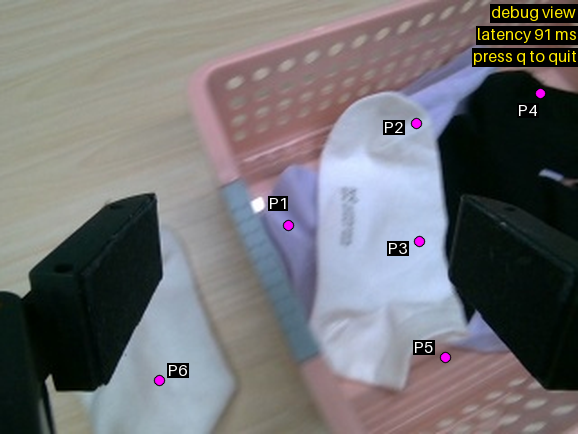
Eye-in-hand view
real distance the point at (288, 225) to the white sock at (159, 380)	0.116 m
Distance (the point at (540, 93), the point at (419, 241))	0.154 m
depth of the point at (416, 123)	0.249 m
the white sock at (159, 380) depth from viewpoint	0.217 m
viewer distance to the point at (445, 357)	0.228 m
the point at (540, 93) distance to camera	0.284 m
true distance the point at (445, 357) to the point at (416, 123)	0.142 m
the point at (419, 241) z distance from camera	0.236 m
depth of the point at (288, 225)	0.245 m
